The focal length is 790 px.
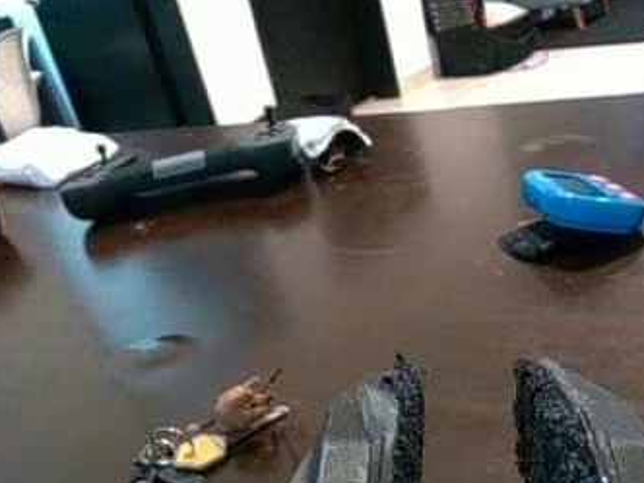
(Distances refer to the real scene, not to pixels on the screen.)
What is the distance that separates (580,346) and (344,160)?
1.280ft

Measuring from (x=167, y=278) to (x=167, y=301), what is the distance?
0.137ft

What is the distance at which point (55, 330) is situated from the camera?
1.720 ft

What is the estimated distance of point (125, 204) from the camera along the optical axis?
0.72 m

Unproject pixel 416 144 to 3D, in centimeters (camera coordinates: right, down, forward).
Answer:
(8.3, -8.5, 69.3)

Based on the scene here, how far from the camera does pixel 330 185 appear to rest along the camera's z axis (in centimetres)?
66.1

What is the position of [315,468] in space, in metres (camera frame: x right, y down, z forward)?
(-0.001, 0.025, 0.086)

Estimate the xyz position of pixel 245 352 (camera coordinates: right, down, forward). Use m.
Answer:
(-0.040, 0.059, 0.422)

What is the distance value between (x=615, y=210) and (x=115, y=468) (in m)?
0.28

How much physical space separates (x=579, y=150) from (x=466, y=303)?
0.705 ft

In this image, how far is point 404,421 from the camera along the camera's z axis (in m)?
0.09

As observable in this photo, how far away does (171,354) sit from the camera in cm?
44.6

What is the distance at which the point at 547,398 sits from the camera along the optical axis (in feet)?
0.32

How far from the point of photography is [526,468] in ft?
0.36

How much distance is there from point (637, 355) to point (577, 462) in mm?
262

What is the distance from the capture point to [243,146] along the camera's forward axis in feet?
2.29

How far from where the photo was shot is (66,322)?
534mm

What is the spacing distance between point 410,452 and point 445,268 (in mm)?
368
